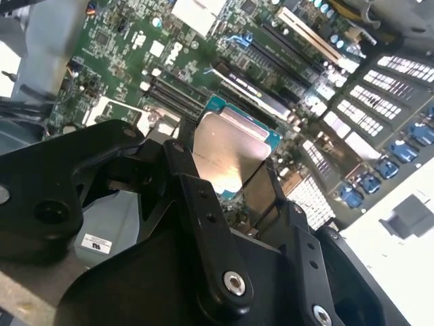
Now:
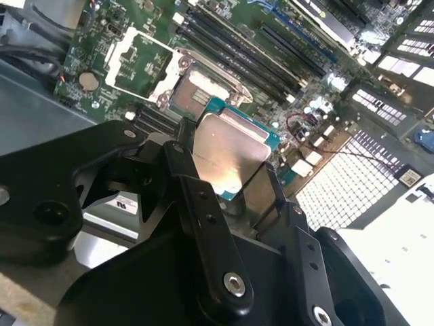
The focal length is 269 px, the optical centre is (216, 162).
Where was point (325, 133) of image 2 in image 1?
[281, 174]
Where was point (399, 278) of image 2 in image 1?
hidden
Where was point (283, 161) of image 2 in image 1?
hidden
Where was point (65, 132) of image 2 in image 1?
hidden
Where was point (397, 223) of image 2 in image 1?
[358, 244]
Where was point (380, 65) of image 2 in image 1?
[325, 118]
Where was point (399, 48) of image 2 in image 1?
[338, 107]
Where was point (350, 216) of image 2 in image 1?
hidden
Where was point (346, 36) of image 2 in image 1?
[281, 110]
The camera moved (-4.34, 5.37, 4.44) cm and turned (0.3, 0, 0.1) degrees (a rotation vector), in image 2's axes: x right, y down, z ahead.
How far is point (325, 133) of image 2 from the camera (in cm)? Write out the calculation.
Same point in image 1: (281, 174)
Lens distortion: small
Without the rotation = (281, 174) rotated by (-0.3, 0, -0.1) degrees = (281, 175)
Disparity in x = 281 - 325 = -44 px
Pixels from centre = 281 - 216 = 65 px
Depth = (focal length × move right - pixels from centre × move ahead) / disparity = (269 × (-4.34) - 65 × 4.44) / (-44) = (-1167.46 - 288.6) / (-44) = -1456.06 / (-44) = 33.1 cm
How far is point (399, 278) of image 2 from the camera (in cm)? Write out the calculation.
Same point in image 1: hidden, so can't triangulate
Depth by eye ≈ 55.4 cm
